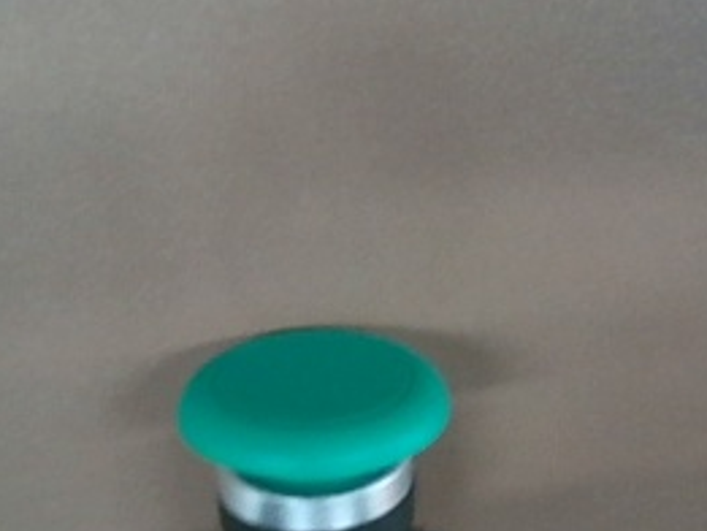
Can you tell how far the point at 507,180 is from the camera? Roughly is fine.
Approx. 16 centimeters.
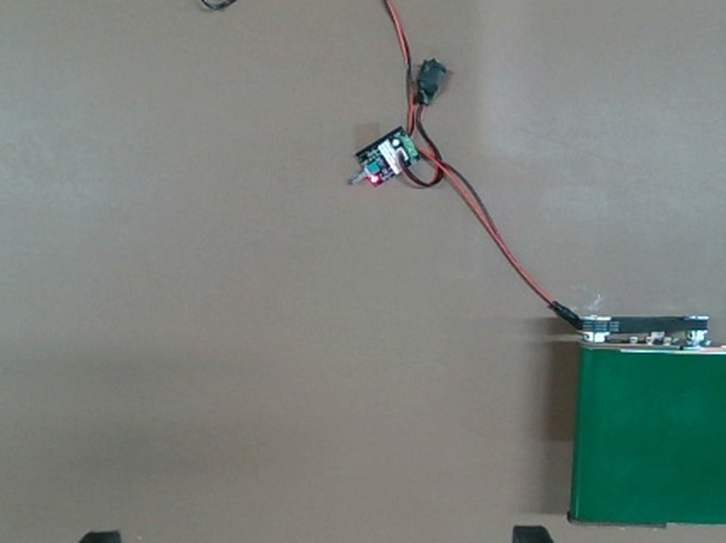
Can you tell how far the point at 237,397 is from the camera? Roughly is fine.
Approx. 62 centimeters.
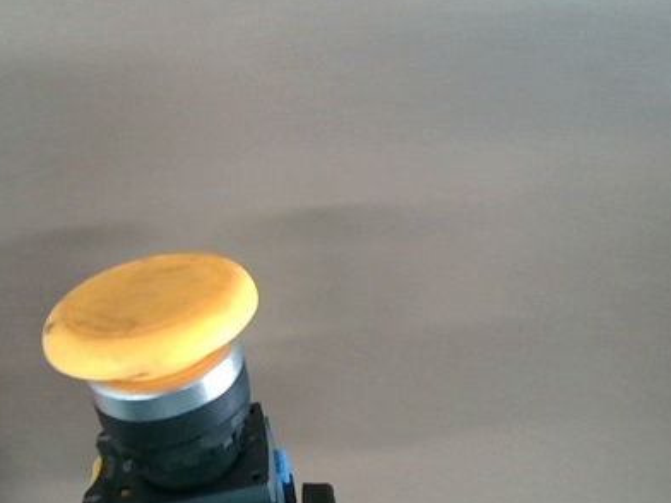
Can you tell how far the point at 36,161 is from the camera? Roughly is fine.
Approx. 17 centimeters.
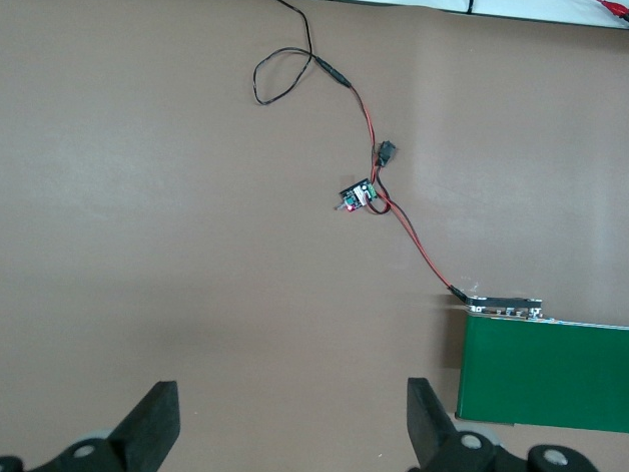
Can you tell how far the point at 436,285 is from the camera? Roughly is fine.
Approx. 61 centimeters.
